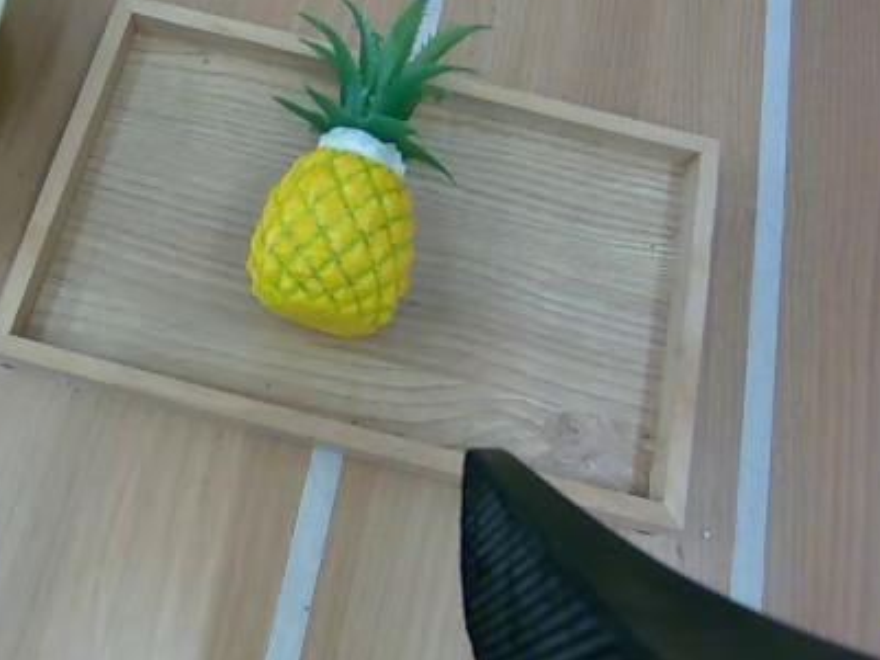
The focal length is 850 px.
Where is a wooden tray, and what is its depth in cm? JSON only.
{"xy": [543, 340], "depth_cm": 33.6}
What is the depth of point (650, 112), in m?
0.38
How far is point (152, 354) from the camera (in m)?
0.33
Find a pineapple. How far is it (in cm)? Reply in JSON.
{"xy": [332, 242], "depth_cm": 28.5}
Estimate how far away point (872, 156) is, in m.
0.38
